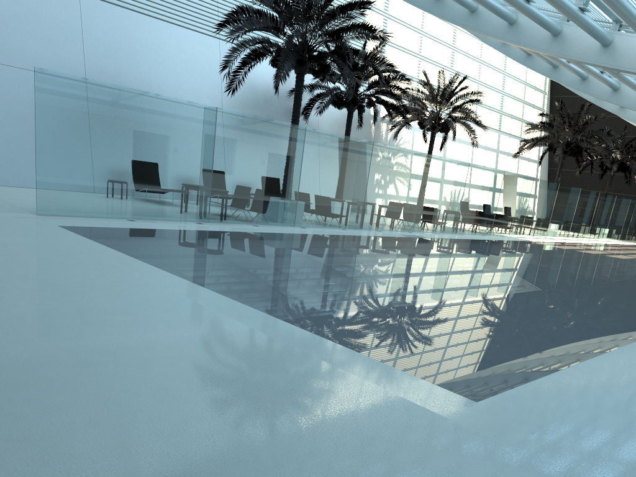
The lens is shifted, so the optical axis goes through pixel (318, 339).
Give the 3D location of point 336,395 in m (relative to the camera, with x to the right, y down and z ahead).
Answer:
(0.13, 0.40, 3.83)

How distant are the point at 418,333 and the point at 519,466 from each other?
2891mm

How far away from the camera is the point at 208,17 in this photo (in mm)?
19367

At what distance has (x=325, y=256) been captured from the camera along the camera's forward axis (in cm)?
1069

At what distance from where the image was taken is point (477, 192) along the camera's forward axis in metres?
21.4

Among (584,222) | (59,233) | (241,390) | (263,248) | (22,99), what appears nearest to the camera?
(241,390)

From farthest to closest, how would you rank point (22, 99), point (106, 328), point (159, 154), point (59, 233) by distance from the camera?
point (22, 99) > point (159, 154) > point (59, 233) > point (106, 328)

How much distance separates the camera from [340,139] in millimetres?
15468

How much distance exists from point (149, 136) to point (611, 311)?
31.8ft

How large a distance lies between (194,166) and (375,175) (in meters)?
6.53

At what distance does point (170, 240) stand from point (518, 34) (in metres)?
7.64

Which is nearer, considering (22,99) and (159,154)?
(159,154)

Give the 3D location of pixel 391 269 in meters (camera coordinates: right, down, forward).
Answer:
(1.40, -1.33, 10.28)

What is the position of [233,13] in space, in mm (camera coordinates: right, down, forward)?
(-2156, -8290, 13773)

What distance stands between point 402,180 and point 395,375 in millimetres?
14694

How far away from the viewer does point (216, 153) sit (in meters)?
12.8

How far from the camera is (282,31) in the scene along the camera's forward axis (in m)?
14.2

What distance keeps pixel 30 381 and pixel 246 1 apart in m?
21.4

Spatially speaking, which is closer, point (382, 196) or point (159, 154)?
point (159, 154)

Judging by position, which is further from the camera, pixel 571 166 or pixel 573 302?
pixel 571 166

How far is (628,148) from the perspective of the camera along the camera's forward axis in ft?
109

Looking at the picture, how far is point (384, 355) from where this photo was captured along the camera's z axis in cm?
503

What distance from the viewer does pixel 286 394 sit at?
3.74 meters
